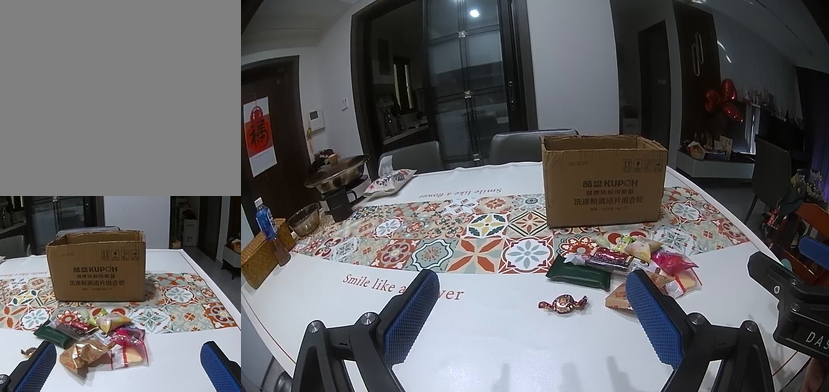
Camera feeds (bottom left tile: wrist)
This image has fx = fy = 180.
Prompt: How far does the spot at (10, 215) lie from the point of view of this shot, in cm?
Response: approximately 265.7 centimetres

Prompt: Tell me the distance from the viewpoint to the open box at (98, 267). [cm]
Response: approximately 38.8 centimetres

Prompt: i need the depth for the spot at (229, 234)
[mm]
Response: approximately 2125 millimetres

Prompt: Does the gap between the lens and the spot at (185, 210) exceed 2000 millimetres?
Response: yes

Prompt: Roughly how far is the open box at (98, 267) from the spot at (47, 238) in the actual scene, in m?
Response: approximately 1.583 metres

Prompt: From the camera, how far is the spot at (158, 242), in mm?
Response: approximately 1556 millimetres

